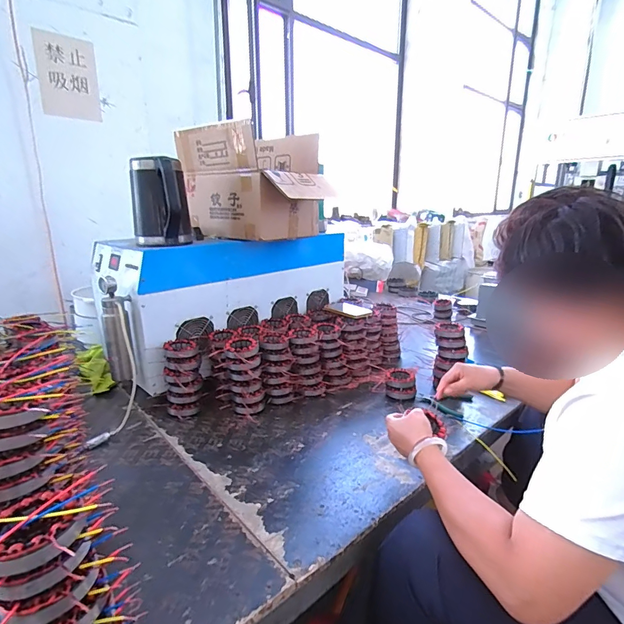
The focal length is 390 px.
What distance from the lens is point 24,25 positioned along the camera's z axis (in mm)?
1337

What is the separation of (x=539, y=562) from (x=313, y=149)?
108.5cm

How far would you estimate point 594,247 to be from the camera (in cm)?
52.7

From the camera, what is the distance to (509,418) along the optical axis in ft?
3.235

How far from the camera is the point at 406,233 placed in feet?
9.096

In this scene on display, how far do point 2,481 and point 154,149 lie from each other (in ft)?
5.421

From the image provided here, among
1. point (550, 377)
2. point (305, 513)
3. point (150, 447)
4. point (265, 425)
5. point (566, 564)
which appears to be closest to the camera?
point (566, 564)

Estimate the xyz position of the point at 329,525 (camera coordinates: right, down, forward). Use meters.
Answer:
(0.029, 0.362, 0.661)

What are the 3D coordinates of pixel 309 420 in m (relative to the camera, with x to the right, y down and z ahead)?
(-0.008, 0.278, 1.006)

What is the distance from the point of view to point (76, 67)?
148.9cm

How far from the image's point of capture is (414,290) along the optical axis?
7.180 feet

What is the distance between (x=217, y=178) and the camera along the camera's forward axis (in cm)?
112.7

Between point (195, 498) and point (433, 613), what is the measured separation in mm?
435

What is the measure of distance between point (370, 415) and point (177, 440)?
480mm

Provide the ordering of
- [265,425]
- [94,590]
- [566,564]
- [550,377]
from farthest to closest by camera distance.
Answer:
[265,425]
[550,377]
[566,564]
[94,590]

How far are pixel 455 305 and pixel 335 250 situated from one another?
80.3cm

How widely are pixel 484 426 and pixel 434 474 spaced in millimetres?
401

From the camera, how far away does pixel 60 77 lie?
1460 mm

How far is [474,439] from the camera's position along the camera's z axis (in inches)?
34.55

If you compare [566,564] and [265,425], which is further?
[265,425]

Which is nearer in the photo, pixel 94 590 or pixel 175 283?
pixel 94 590

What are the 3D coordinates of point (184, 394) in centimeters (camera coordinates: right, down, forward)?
(-32.6, 20.9, 99.6)

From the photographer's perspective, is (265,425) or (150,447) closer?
(150,447)
